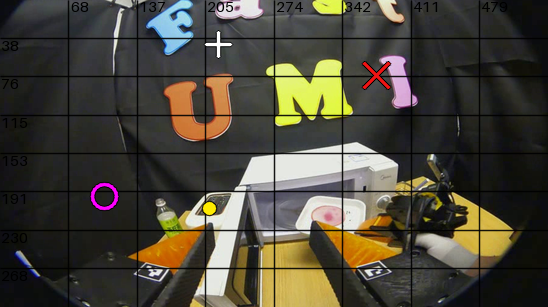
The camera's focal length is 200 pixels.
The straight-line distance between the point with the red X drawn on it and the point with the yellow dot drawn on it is 92.8 centimeters.
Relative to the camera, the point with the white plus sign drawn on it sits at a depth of 71.9 centimeters.
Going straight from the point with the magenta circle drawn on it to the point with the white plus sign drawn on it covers 91.2 centimeters.
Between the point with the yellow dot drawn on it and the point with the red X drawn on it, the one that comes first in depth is the point with the yellow dot drawn on it.
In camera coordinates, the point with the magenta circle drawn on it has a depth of 56.8 centimeters.
